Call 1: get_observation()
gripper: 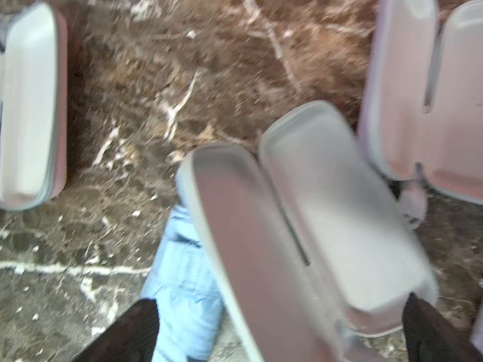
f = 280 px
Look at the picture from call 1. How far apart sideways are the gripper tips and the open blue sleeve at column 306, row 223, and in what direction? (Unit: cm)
2.2 centimeters to the right

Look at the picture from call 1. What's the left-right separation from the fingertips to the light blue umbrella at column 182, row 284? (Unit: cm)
7.4 centimeters to the left

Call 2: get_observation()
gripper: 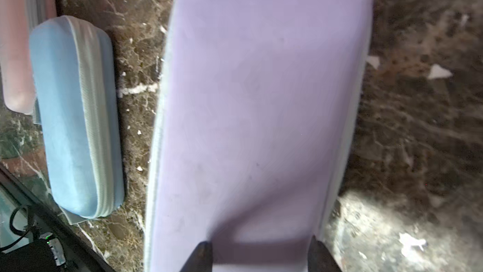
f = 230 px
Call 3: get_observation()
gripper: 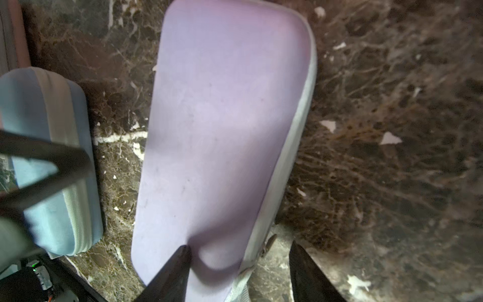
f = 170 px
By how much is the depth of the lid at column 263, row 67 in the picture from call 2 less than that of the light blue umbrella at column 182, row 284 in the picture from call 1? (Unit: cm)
12.4 centimeters

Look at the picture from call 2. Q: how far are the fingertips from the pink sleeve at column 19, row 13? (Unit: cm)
31.4 centimeters

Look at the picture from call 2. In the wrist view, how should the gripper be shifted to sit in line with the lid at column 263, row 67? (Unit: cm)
0.1 centimeters to the right, 6.6 centimeters up

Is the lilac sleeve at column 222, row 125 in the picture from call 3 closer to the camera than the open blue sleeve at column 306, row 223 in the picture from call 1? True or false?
true

